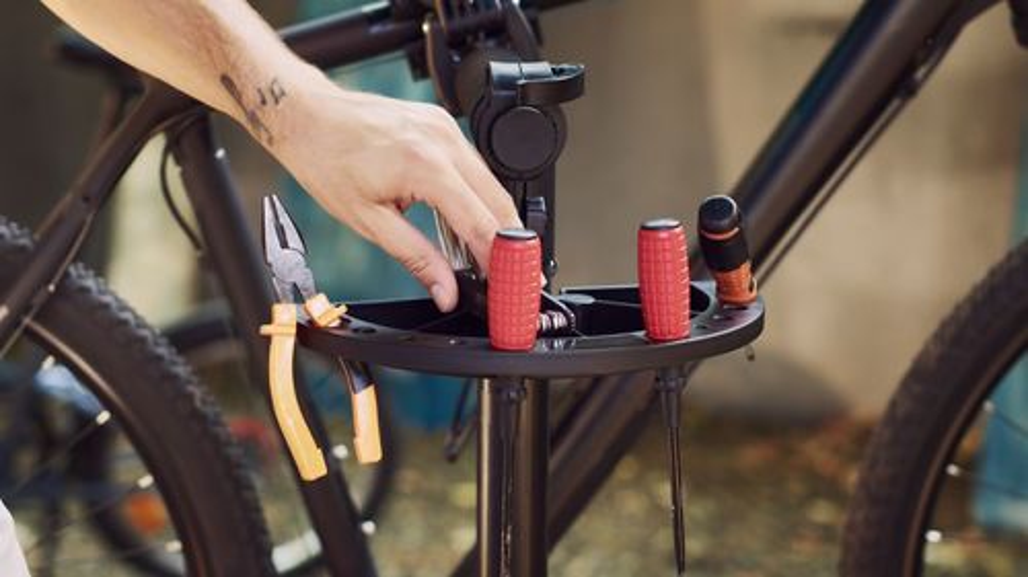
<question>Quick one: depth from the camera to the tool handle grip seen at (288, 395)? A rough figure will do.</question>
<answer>about 1.4 metres</answer>
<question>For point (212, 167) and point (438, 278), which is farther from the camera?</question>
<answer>point (212, 167)</answer>
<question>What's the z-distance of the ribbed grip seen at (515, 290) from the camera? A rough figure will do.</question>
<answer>about 1.4 metres</answer>
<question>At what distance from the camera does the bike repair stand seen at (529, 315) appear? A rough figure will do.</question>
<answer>about 1.4 metres</answer>
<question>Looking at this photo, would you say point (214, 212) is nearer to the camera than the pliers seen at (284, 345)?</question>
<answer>no</answer>
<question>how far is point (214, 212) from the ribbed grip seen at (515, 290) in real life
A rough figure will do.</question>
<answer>about 0.7 metres</answer>
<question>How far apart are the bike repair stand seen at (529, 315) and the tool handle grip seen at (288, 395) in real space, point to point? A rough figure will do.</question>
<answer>about 0.2 metres</answer>
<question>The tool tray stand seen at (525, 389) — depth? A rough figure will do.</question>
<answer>about 1.5 metres</answer>
